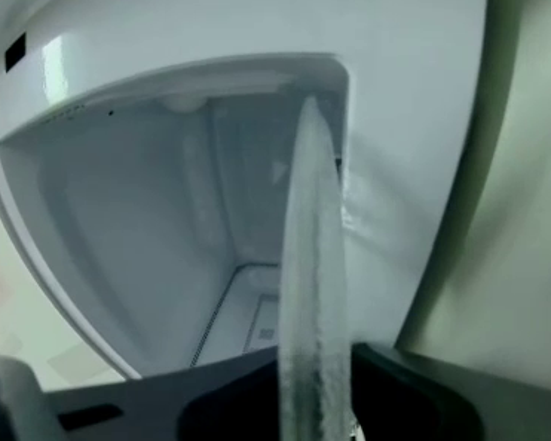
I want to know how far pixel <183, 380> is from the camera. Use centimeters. 5.9 cm
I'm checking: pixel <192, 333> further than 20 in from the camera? no
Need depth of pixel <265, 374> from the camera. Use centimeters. 6.9 cm
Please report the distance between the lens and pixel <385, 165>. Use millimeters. 67 mm
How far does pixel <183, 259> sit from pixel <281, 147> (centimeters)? 19.9 cm
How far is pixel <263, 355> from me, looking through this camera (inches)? 3.1 in
